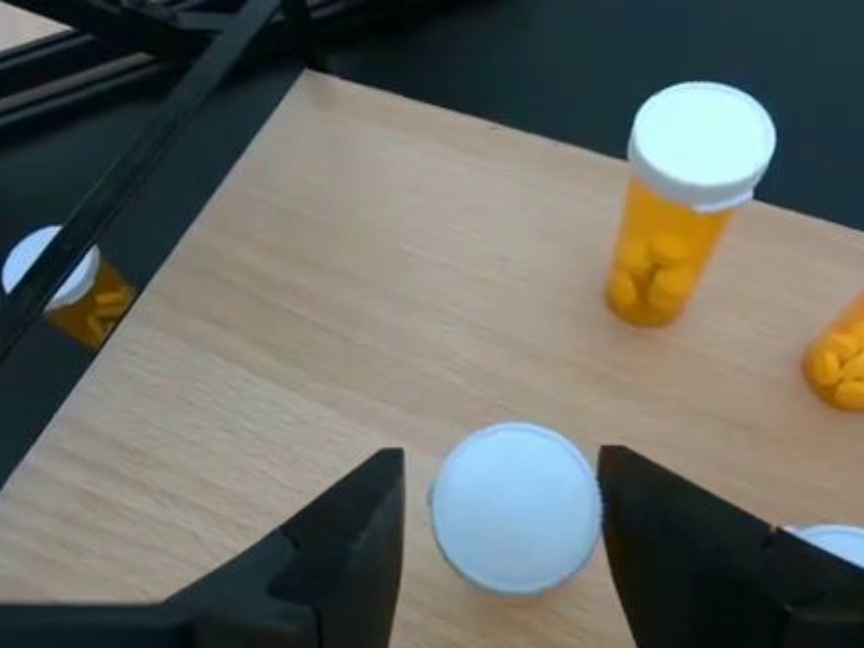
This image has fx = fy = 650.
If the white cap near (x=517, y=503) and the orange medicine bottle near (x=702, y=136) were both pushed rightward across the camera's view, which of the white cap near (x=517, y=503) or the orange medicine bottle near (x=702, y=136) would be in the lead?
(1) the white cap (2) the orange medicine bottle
2

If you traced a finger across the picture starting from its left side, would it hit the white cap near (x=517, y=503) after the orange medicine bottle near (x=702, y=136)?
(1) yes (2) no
2

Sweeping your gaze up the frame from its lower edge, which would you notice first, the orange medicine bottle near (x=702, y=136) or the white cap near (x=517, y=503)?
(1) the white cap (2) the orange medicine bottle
1

